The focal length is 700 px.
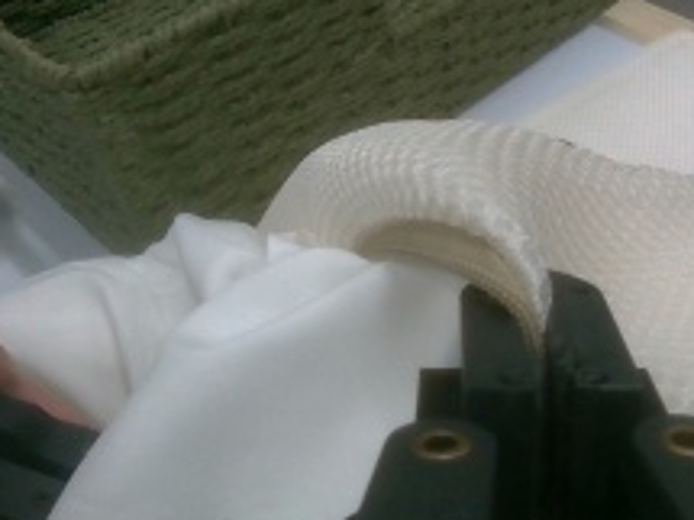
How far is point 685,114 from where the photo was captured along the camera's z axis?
0.38 m

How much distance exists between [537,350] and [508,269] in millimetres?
17

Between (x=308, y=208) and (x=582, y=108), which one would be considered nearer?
(x=308, y=208)

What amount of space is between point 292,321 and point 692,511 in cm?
8.6

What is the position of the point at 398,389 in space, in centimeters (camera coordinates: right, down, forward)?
(0.9, 2.3, 12.2)

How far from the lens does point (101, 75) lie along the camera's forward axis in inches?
10.13

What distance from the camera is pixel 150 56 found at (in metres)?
0.26

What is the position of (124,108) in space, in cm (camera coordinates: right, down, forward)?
(-7.8, -5.4, 26.9)

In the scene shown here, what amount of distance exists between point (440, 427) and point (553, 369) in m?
0.02

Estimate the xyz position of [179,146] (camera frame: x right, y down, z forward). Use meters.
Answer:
(-0.065, -0.044, 0.292)

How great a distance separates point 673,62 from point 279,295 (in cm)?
36.3

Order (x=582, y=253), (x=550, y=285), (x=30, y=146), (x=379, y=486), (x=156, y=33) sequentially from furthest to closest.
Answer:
1. (x=30, y=146)
2. (x=156, y=33)
3. (x=582, y=253)
4. (x=550, y=285)
5. (x=379, y=486)

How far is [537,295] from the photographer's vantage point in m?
0.09

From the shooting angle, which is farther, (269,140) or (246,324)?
(269,140)

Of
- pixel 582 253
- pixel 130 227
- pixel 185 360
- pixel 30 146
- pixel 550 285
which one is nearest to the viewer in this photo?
pixel 550 285

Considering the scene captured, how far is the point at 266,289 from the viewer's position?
5.81 inches

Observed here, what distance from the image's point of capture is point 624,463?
0.07 metres

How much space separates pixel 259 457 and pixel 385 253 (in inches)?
1.80

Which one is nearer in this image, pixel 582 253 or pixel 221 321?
pixel 221 321

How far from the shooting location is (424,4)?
0.34 metres

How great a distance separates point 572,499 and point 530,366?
16 millimetres

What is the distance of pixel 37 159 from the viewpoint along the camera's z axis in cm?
36.4

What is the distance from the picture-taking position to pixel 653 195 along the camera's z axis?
17.2 centimetres
